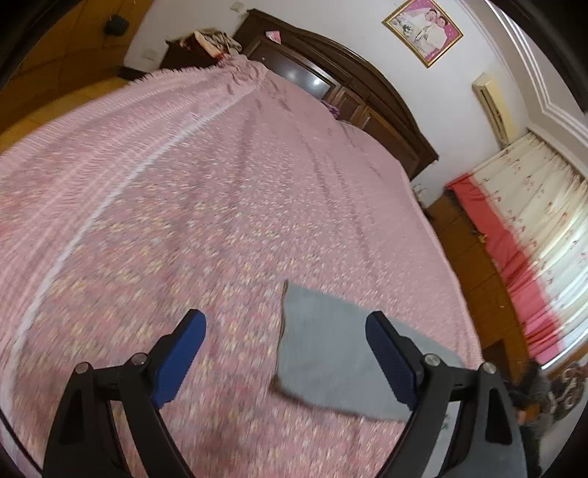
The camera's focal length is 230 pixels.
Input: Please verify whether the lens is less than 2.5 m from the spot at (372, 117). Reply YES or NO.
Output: YES
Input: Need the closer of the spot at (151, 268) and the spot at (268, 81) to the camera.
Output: the spot at (151, 268)
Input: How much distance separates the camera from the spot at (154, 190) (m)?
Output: approximately 0.191 m
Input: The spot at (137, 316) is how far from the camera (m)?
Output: approximately 0.124 m
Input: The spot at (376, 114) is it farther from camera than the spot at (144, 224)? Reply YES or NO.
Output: YES
